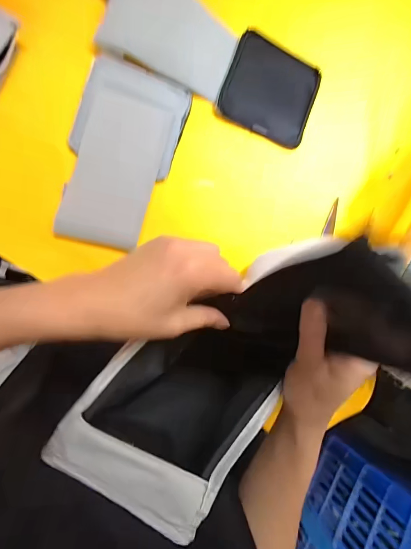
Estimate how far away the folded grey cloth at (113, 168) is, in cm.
36.8
